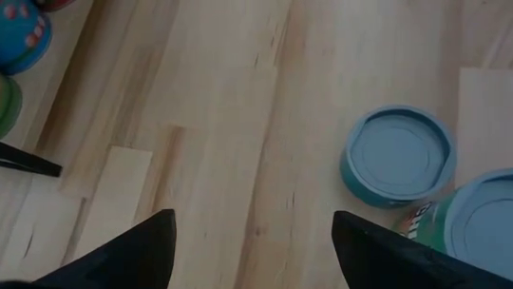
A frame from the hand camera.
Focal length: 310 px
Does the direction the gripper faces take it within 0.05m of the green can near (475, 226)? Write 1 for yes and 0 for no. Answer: 0
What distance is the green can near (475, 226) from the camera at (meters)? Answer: Maybe 0.139m.
